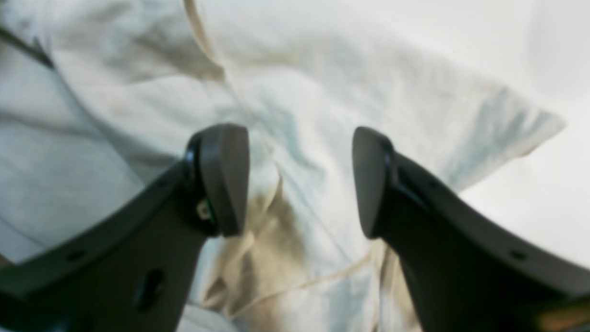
Query: What's the depth of the spot at pixel <528, 194> in this frame in inches? No need to be exact.
Result: That's 7 inches.
Query: Depth reading at the spot at pixel <91, 185> in inches? No need to be exact.
Result: Approximately 6 inches.
Query: Tell me which of the spot at pixel <37, 49> and the spot at pixel <366, 180> is more distant from the lens.
Result: The spot at pixel <37, 49> is deeper.
Query: How much distance separates the camera from the spot at pixel <306, 227> in inches? No need to be exact.
Result: Roughly 7 inches from the viewpoint.
Query: Which is the more distant of the spot at pixel <187, 239> and the spot at pixel <376, 104>?
Result: The spot at pixel <376, 104> sits farther back.
